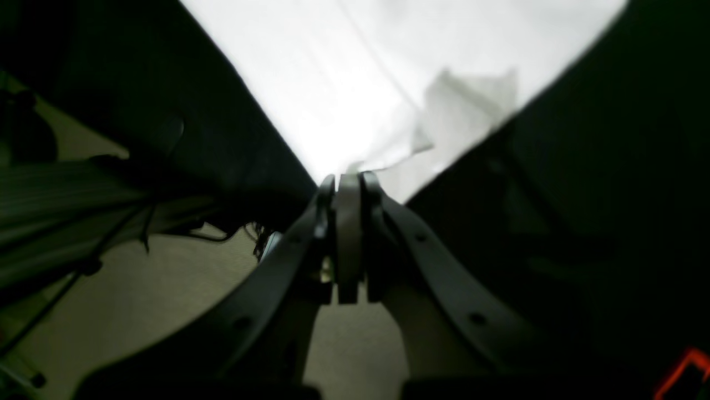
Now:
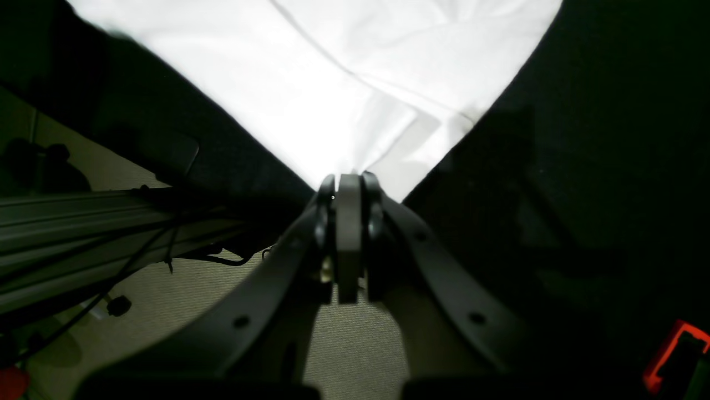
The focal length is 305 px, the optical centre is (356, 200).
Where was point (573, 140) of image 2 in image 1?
[614, 159]
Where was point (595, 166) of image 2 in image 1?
[633, 190]
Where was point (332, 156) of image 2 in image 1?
[344, 152]
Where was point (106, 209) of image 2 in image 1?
[74, 185]
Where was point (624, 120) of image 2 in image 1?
[673, 143]
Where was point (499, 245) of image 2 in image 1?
[517, 264]
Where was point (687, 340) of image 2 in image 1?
[691, 370]
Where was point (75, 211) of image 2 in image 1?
[37, 187]
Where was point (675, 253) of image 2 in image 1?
[697, 286]
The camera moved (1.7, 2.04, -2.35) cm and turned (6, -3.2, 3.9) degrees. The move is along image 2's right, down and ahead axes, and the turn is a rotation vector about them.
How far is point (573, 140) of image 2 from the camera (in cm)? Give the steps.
In image 1: (614, 159)
Lens distortion: small
With the camera's turn undone = (614, 159) rotated by (-6, 3.2, -3.9) degrees = (639, 171)
Disparity in x = 639 - 573 = 66 px
Pixels from centre = 639 - 356 = 283 px
Depth = (focal length · move right - pixels from centre · move ahead) / disparity = (305 · 1.7 - 283 · (-2.35)) / 66 = (518.5 - (-665.05)) / 66 = 1183.55 / 66 = 17.9 cm
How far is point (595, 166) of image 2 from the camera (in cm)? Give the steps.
In image 1: (633, 190)
Lens distortion: small
With the camera's turn undone = (633, 190) rotated by (-6, 3.2, -3.9) degrees = (665, 202)
Disparity in x = 665 - 595 = 70 px
Pixels from centre = 665 - 356 = 309 px
Depth = (focal length · move right - pixels from centre · move ahead) / disparity = (305 · 1.7 - 309 · (-2.35)) / 70 = (518.5 - (-726.15)) / 70 = 1244.65 / 70 = 17.8 cm
